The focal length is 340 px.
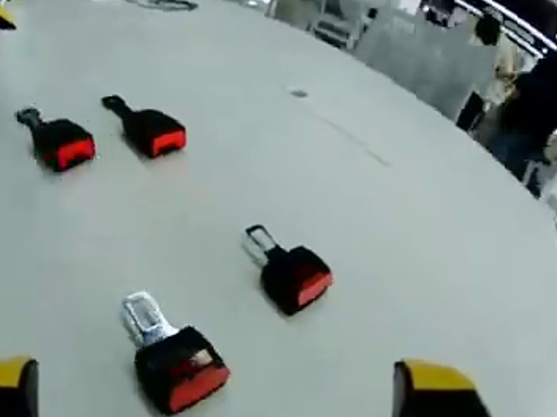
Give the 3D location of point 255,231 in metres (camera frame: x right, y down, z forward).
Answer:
(-0.025, 0.025, 0.369)

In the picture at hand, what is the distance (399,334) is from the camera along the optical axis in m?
0.30

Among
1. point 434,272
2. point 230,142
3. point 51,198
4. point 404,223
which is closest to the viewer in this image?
point 51,198

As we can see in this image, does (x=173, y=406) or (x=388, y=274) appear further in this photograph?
(x=388, y=274)

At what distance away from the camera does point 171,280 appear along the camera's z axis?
288 mm

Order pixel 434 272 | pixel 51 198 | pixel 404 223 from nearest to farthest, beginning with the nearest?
pixel 51 198, pixel 434 272, pixel 404 223

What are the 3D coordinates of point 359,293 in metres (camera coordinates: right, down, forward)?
(0.088, 0.086, 0.338)

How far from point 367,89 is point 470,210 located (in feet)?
2.15

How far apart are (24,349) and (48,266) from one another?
94 mm

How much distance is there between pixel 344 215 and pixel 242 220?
0.474 ft

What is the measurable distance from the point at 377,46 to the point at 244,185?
46.43 inches

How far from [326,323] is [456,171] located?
2.066 feet

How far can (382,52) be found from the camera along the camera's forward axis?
128.0 cm

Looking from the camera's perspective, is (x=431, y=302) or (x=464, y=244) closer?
(x=431, y=302)

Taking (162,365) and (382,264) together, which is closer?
(162,365)

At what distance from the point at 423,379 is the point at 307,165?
487 mm

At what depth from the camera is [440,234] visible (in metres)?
0.48

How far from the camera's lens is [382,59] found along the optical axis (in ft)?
4.21

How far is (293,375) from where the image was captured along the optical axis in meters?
0.24

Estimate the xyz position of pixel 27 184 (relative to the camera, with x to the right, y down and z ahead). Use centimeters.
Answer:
(-31.9, -3.5, 34.2)

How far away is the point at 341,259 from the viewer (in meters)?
0.37

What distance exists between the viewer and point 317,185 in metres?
0.50

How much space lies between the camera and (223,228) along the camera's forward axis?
0.37 meters
